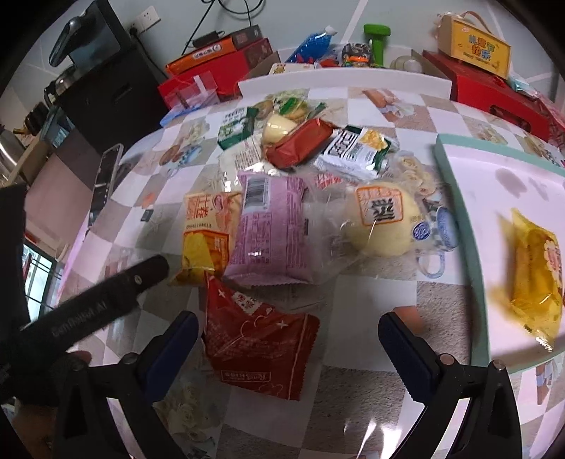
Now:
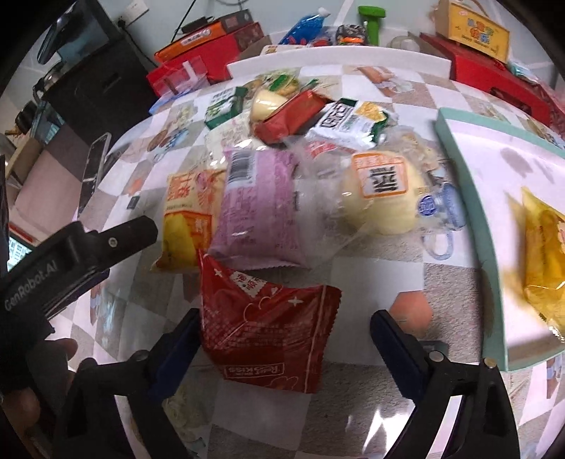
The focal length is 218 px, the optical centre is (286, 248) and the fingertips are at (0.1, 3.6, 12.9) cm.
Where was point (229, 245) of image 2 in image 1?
[246, 264]
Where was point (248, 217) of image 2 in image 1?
[263, 239]
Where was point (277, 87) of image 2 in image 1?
[287, 111]
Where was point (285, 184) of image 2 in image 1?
[296, 209]
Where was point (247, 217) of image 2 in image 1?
[262, 239]
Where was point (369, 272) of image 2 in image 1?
[368, 289]
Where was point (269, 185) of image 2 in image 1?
[281, 211]
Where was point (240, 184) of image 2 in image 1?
[255, 209]
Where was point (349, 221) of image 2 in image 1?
[352, 245]
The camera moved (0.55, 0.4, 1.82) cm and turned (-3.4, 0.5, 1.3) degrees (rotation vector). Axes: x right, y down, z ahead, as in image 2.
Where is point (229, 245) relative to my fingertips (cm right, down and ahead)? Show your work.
In image 1: (246, 264)
Lens distortion: too large to triangulate
Estimated depth ≈ 12.1 cm
Right of the camera = (x - centre x) * depth / focal length = (229 - 286) * 12.1 / 218 = -3.2 cm
Down from the camera = (y - centre y) * depth / focal length = (245 - 248) * 12.1 / 218 = -0.2 cm
From the fingertips = (right, down, depth) - fingertips = (-3.2, -0.2, 12.1) - (0.1, 3.6, 12.9) = (-3.3, -3.8, -0.8) cm
Between the fingers? no
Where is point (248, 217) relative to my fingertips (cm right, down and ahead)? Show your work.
In image 1: (263, 239)
Lens distortion: small
Without the rotation = (263, 239) rotated by (3.4, -0.5, -1.3) degrees = (261, 227)
Disparity in x = 261 - 248 = 13 px
Pixels from centre = 261 - 286 = -25 px
Depth = (focal length * move right - pixels from centre * move ahead) / disparity = (218 * 0.55 - (-25) * 1.82) / 13 = (119.9 - (-45.5)) / 13 = 165.4 / 13 = 12.7 cm
Right of the camera = (x - centre x) * depth / focal length = (248 - 286) * 12.7 / 218 = -2.2 cm
Down from the camera = (y - centre y) * depth / focal length = (217 - 248) * 12.7 / 218 = -1.8 cm
From the fingertips = (right, down, depth) - fingertips = (-2.2, -1.8, 12.7) - (0.1, 3.6, 12.9) = (-2.3, -5.4, -0.2) cm
Between the fingers? no
